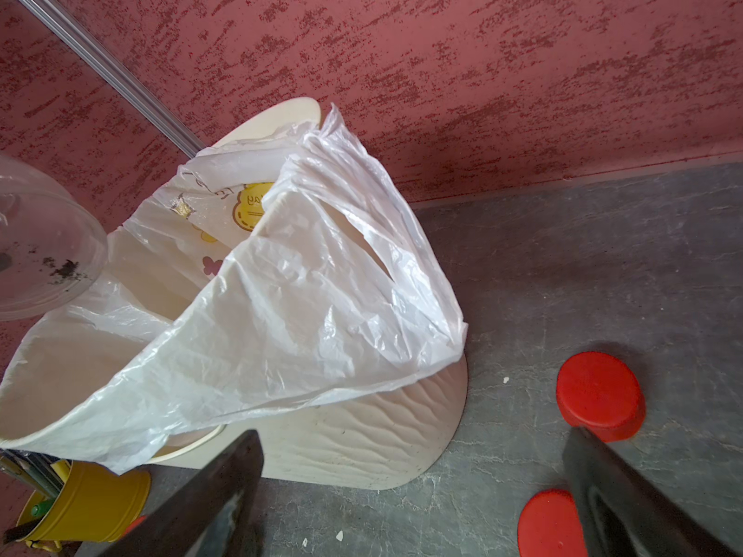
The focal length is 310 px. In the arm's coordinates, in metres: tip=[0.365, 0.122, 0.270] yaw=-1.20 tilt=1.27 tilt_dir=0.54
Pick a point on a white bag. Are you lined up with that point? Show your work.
White bag: pixel (324, 318)
Spot straight below the gripper: (552, 535)
Gap right in the picture: about -0.050 m
Gap up in the picture: about 0.062 m
Picture right, in the arm's axes = (cos(yaw), sin(yaw)) = (cos(-1.20), sin(-1.20)) = (0.362, -0.932)
Picture up, in the arm's axes = (-sin(yaw), cos(yaw)) = (0.932, 0.362)
Move = gap right * picture right + gap up * picture up = -0.050 * (0.362, -0.932) + 0.062 * (0.932, 0.362) = (0.040, 0.069) m
Target = tip + move = (0.365, 0.122) + (0.040, 0.069) = (0.405, 0.191) m
Distance to move = sqrt(0.040^2 + 0.069^2) = 0.080 m
Lined up (within 0.02 m)? 0.080 >= 0.02, so no
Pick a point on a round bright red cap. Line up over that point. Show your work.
Round bright red cap: pixel (599, 397)
Spot straight below the gripper: (552, 535)
Gap right in the picture: about 0.065 m
Gap up in the picture: about 0.085 m
Picture right, in the arm's axes = (cos(yaw), sin(yaw)) = (cos(-1.20), sin(-1.20)) = (0.362, -0.932)
Picture up, in the arm's axes = (-sin(yaw), cos(yaw)) = (0.932, 0.362)
Move = gap right * picture right + gap up * picture up = 0.065 * (0.362, -0.932) + 0.085 * (0.932, 0.362) = (0.103, -0.030) m
Target = tip + move = (0.365, 0.122) + (0.103, -0.030) = (0.468, 0.092) m
Distance to move = sqrt(0.103^2 + (-0.030)^2) = 0.107 m
Lined up before moving (within 0.02 m)? 0.107 >= 0.02, so no
